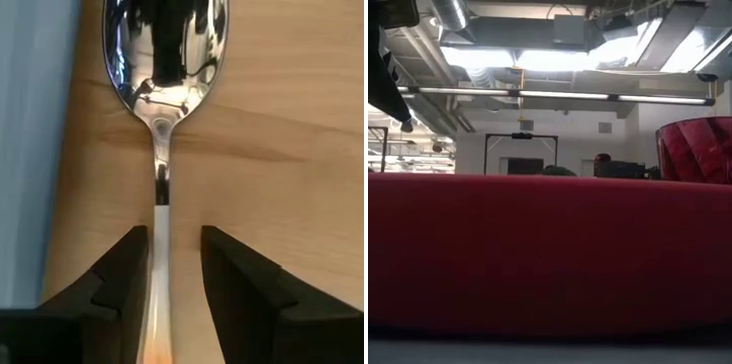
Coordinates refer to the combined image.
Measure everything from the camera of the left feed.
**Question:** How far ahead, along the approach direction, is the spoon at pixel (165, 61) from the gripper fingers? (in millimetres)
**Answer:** Around 8 millimetres.

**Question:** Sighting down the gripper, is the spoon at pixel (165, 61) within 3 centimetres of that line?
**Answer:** No.

